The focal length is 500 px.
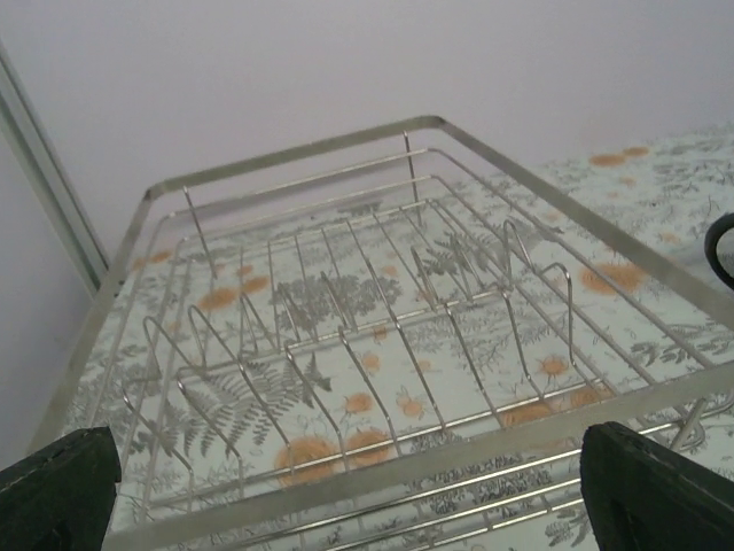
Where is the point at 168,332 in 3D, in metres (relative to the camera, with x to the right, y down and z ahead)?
(-0.192, 0.055, 0.465)

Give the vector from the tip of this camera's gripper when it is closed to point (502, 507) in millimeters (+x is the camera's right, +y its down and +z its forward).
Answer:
(77, 91, 177)

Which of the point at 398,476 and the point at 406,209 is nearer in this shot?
the point at 398,476

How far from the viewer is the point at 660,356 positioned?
1.132 feet

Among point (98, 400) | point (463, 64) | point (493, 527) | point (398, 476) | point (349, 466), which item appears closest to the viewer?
point (398, 476)

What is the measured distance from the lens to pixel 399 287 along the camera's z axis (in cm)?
46.7

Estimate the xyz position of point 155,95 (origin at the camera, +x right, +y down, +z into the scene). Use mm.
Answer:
(-236, -200, 535)

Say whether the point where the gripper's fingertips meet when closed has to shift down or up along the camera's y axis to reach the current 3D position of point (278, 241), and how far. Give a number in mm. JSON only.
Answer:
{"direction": "up", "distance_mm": 75}

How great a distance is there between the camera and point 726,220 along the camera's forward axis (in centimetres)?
34.3

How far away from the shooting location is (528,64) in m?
0.587

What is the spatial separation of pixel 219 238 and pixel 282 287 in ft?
0.585

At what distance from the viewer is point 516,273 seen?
45.7cm

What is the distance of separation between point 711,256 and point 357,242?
1.036 feet

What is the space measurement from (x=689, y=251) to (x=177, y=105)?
0.529 meters

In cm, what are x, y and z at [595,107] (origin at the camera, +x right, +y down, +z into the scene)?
(28.1, -20.7, 62.8)

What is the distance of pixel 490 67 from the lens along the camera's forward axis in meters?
0.581

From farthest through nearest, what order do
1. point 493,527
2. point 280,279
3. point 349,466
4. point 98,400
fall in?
1. point 280,279
2. point 98,400
3. point 349,466
4. point 493,527

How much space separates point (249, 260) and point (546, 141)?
399 millimetres

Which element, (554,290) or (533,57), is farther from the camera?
(533,57)

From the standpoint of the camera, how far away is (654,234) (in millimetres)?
472

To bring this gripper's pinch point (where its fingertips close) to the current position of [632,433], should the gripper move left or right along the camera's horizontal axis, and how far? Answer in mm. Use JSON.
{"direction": "right", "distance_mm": 48}

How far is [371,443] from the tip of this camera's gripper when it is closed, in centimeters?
23.7

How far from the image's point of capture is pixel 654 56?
0.607 m

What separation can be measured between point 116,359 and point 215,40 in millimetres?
344

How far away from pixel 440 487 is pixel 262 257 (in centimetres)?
35.2

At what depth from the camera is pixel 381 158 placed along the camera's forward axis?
61.6cm

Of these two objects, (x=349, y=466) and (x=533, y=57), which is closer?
(x=349, y=466)
